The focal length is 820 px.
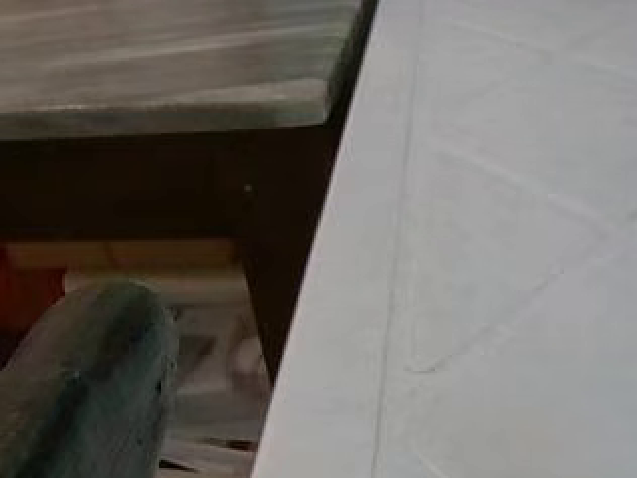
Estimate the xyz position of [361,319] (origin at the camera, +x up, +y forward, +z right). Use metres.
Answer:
(-0.023, 0.227, 0.012)

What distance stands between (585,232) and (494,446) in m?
0.096

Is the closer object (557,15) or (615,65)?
(615,65)

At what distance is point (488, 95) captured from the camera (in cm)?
35.2

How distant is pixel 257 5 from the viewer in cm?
50.3

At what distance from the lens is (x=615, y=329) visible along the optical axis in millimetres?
206

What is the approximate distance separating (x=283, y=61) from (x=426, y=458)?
0.903ft

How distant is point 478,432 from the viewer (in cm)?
18.3

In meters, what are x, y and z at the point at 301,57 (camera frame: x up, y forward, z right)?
(0.090, 0.417, -0.008)

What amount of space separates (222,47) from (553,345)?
0.291 meters

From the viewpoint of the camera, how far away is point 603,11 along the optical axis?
0.437 metres

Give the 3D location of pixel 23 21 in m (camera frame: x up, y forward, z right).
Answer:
(0.135, 0.535, -0.182)

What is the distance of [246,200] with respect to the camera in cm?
41.2

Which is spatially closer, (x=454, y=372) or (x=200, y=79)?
(x=454, y=372)

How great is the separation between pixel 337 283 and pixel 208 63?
0.703 ft

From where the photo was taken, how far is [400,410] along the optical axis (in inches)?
7.61

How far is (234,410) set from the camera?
33.19 inches

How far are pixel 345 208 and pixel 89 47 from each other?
0.248 m

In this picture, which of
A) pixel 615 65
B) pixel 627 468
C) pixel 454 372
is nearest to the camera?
pixel 627 468

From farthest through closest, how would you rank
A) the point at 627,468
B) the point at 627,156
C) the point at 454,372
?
1. the point at 627,156
2. the point at 454,372
3. the point at 627,468

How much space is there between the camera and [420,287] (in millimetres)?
237

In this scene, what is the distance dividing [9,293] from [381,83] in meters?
0.775
